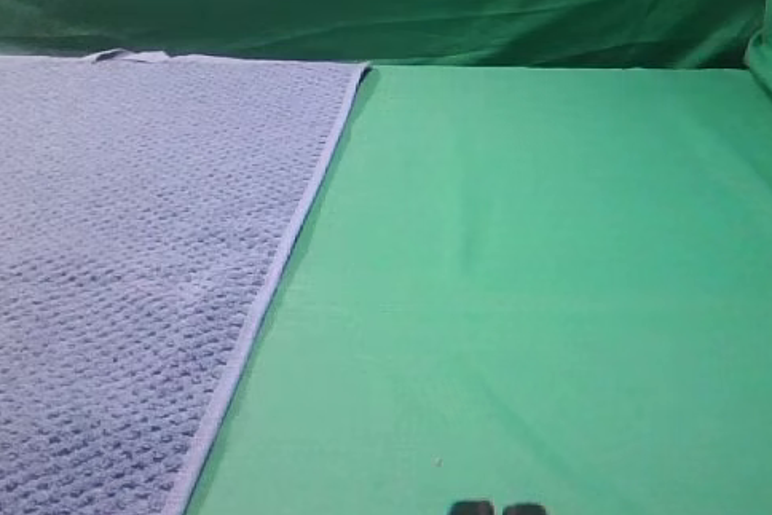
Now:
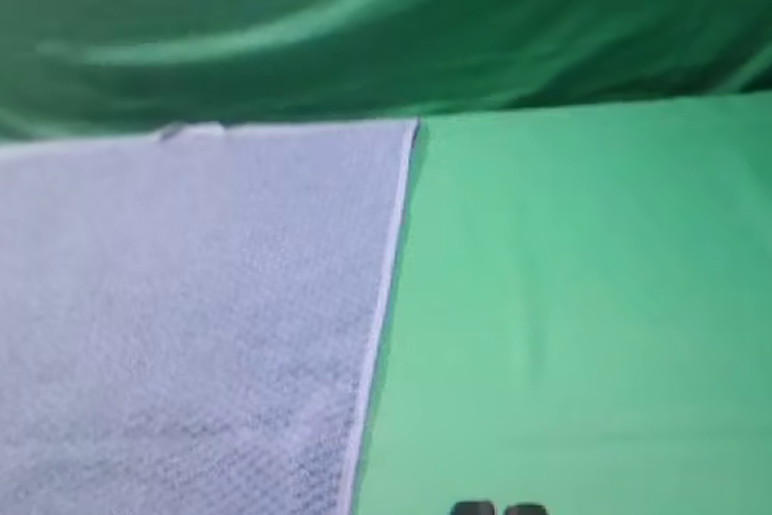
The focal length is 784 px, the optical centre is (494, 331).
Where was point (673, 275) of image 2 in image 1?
[618, 189]
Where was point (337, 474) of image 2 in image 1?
[238, 323]
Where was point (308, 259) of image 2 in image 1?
[237, 155]
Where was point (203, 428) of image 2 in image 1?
[92, 277]
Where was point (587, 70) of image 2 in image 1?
[544, 37]
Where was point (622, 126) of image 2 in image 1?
[575, 82]
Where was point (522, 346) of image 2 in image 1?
[456, 234]
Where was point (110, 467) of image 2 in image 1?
out of view
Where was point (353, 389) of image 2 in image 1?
[267, 256]
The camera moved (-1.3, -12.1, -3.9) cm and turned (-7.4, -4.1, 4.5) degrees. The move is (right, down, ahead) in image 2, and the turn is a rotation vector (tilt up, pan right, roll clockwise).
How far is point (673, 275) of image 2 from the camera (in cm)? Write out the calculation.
Same point in image 1: (618, 189)
Lens distortion: small
Without the rotation = (618, 189) rotated by (7.4, 4.1, -4.5) degrees = (665, 66)
Disparity in y = 66 - 275 = -209 px
Pixels from centre = 66 - 331 = -265 px
Depth = (focal length * move down - pixels from centre * move ahead) / disparity = (784 * (-12.1) - (-265) * (-3.9)) / (-209) = (-9486.4 - 1033.5) / (-209) = -10519.9 / (-209) = 50.3 cm
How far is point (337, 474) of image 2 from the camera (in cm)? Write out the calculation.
Same point in image 1: (238, 323)
Lens distortion: small
Without the rotation = (238, 323) rotated by (7.4, 4.1, -4.5) degrees = (293, 240)
Disparity in y = 240 - 474 = -234 px
Pixels from centre = 240 - 331 = -91 px
Depth = (focal length * move down - pixels from centre * move ahead) / disparity = (784 * (-12.1) - (-91) * (-3.9)) / (-234) = (-9486.4 - 354.9) / (-234) = -9841.3 / (-234) = 42.1 cm
